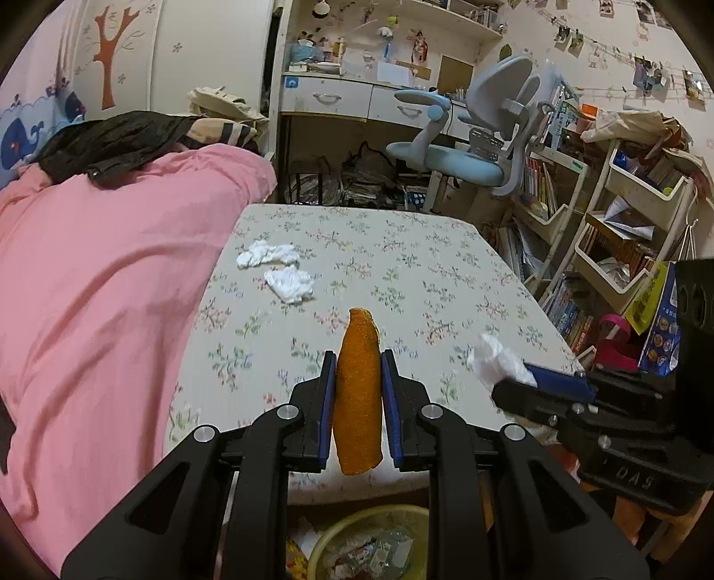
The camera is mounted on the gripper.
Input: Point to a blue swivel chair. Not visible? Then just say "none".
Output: <473, 143>
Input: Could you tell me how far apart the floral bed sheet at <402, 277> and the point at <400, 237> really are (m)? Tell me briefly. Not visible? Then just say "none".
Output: Between the floral bed sheet at <402, 277> and the point at <400, 237>, the distance is 0.128m.
